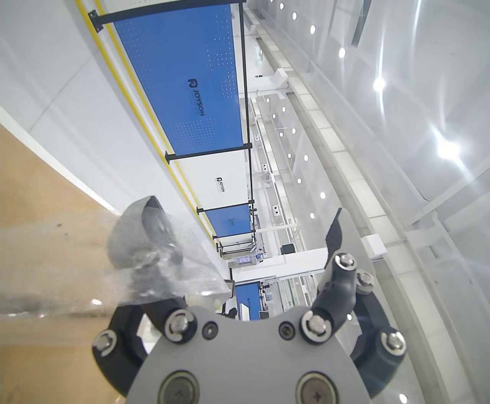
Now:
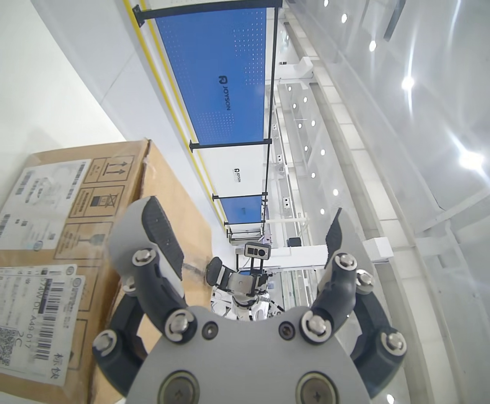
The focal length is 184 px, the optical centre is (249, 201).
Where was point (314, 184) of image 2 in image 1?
[301, 190]
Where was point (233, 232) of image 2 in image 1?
[224, 246]
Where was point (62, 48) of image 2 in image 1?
[0, 48]
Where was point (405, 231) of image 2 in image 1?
[396, 227]
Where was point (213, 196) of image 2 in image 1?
[198, 210]
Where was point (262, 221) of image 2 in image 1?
[252, 230]
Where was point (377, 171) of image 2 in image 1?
[360, 171]
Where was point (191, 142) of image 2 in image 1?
[167, 153]
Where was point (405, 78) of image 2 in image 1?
[376, 80]
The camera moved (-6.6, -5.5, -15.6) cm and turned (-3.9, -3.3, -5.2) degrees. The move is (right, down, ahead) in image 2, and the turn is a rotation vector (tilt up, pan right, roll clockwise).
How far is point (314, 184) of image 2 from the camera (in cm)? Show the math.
Same point in image 1: (301, 190)
Lens distortion: small
Corrected for the turn = (301, 190) rotated by (3.9, 3.3, 5.2) degrees = (314, 182)
Shift in y = 182 - 184 = -2 px, too small to triangulate
Depth by eye: about 662.0 cm
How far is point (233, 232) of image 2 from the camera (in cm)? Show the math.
Same point in image 1: (224, 246)
Lens distortion: small
Corrected for the turn = (224, 246) rotated by (3.9, 3.3, 5.2) degrees = (232, 231)
Shift in x = 232 - 233 = -1 px, too small to triangulate
Depth by eye: about 529.2 cm
